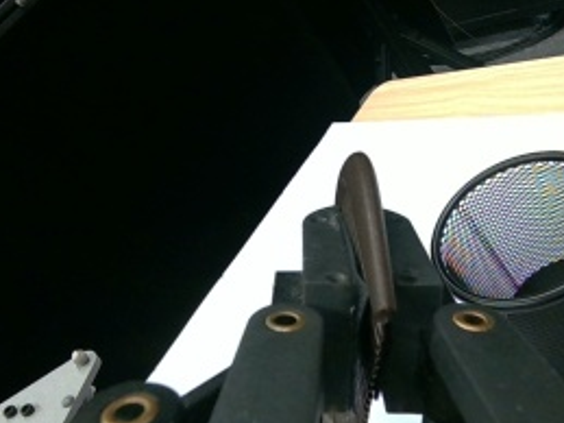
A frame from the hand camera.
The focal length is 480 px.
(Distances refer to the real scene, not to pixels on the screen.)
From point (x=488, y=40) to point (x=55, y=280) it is 1.529 meters.
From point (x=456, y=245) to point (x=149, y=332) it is 1.148 meters.
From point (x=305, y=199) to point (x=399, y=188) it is 0.131 meters.
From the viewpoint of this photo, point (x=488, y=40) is 1.603 meters away.
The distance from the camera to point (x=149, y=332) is 1.266 meters.
